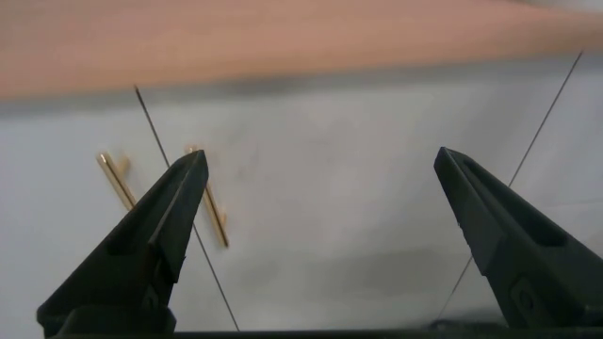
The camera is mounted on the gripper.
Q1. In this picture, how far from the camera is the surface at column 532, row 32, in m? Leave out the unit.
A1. 0.238

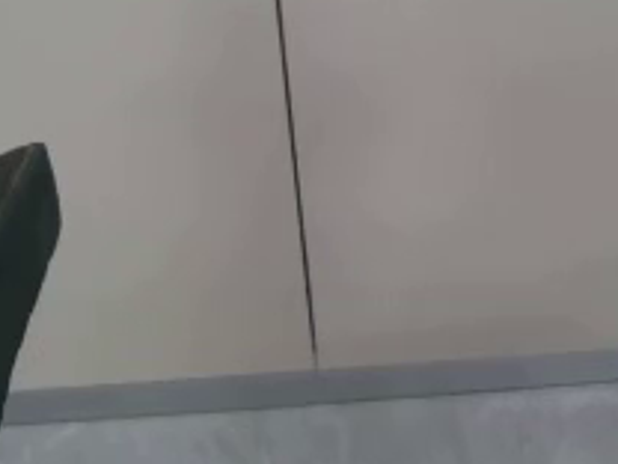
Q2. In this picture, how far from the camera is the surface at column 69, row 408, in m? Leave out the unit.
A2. 0.918

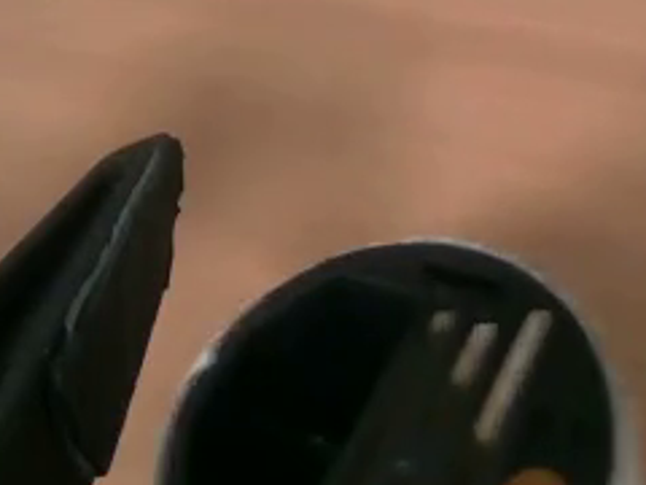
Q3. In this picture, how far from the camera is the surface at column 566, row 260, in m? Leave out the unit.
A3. 0.525

